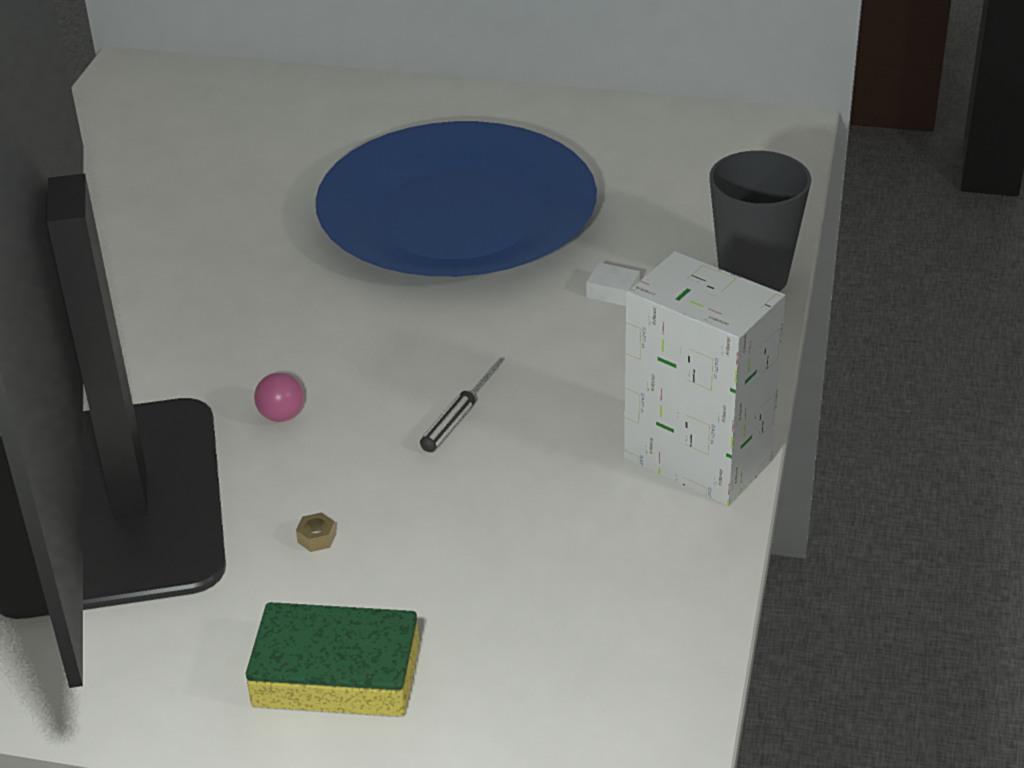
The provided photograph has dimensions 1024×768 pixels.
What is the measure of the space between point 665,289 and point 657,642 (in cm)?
25.4

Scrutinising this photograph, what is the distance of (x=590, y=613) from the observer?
4.304 feet

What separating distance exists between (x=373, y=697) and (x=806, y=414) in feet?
3.192

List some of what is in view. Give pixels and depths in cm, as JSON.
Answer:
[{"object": "plate", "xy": [456, 198], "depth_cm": 172.5}, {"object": "sponge", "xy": [333, 659], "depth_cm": 124.1}]

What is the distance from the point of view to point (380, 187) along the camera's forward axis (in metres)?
1.738

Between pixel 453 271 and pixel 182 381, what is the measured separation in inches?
10.02

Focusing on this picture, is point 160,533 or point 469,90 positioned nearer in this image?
point 160,533

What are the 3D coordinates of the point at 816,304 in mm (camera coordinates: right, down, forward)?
(329, -86, 1990)

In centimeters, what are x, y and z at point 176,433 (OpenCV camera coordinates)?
(-26.6, 3.9, 146.3)

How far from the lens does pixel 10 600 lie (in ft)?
4.346

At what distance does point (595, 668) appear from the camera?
127.1cm

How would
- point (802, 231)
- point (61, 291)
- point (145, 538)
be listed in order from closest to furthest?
point (61, 291)
point (145, 538)
point (802, 231)

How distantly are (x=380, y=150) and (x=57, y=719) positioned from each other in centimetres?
70.9

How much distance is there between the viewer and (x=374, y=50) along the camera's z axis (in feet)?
6.271

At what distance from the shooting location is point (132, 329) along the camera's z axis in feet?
5.210

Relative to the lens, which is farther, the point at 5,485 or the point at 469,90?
the point at 469,90

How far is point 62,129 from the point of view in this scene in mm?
1412

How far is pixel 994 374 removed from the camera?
2.489 metres
